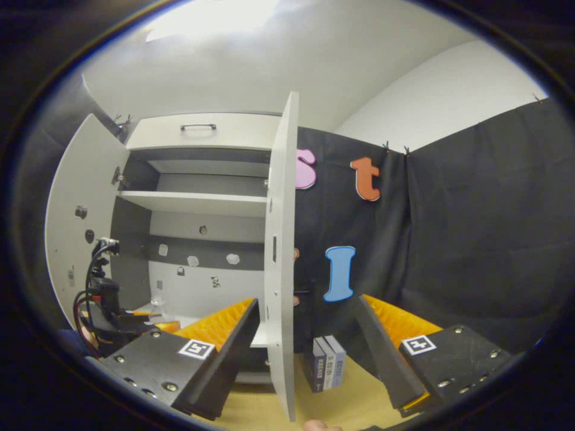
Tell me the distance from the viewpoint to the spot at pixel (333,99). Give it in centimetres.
Approx. 163.0 cm.
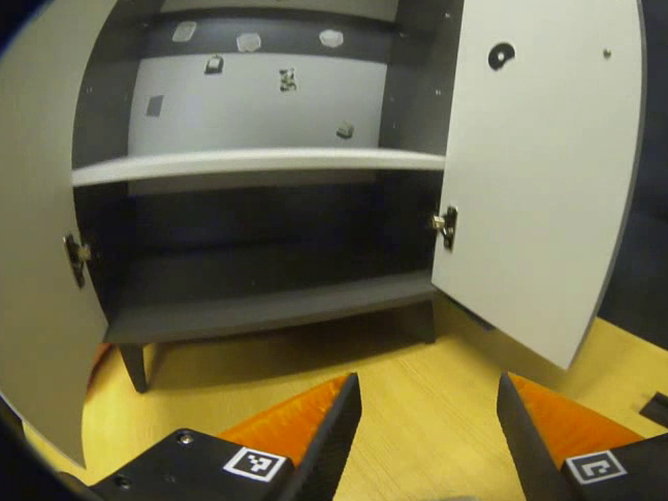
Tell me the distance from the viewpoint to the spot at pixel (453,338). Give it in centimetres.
Approx. 45.5 cm.
